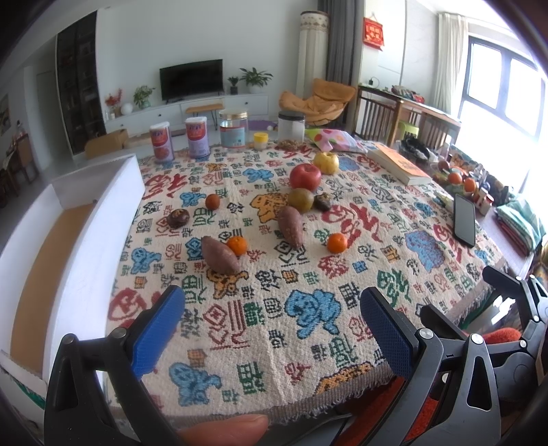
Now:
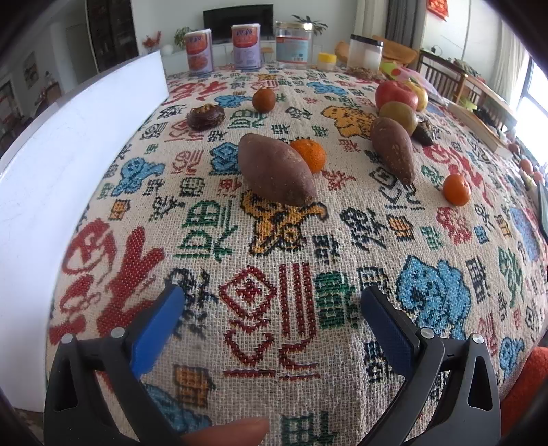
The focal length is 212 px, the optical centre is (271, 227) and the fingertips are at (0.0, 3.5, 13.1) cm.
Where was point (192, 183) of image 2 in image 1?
[180, 266]
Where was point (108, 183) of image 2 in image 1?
[125, 265]
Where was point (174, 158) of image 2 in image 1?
[165, 249]
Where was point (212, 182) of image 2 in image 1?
[190, 264]
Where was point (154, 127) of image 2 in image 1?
[144, 222]
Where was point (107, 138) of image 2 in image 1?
[117, 234]
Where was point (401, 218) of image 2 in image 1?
[291, 271]
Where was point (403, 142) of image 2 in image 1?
[293, 225]
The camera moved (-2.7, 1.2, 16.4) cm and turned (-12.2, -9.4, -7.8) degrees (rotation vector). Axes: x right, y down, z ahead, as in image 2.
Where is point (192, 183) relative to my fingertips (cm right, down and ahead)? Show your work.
In image 1: (180, 266)
Lens distortion: too large to triangulate
Depth ≈ 16.4 cm
Right of the camera ≈ -6.5 cm
Down from the camera ≈ -3.6 cm
Offset = (right, down, depth) - fingertips = (-6.5, -3.6, 16.4) - (0.0, 3.5, 13.1) = (-6.5, -7.1, 3.3) cm
Is that point where the fingertips would close? no
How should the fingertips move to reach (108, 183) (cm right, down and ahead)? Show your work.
In image 1: (125, 265)
Lens distortion: noticeable, but triangulation still works here
Corrected for the turn = (125, 265) rotated by (12.2, 9.4, 7.8) degrees = (172, 202)
Shift in x = 172 - 108 = 64 px
Pixels from centre = 172 - 271 = -99 px
Depth = (focal length × move right - pixels from centre × move ahead) / shift = (212 × (-2.7) - (-99) × 16.4) / 64 = (-572.4 - (-1623.6)) / 64 = 1051.2 / 64 = 16.4 cm
Right of the camera ≈ -16.4 cm
Down from the camera ≈ -4.4 cm
Offset = (right, down, depth) - fingertips = (-16.4, -4.4, 16.4) - (0.0, 3.5, 13.1) = (-16.4, -7.9, 3.3) cm
Is that point where the fingertips would close? no
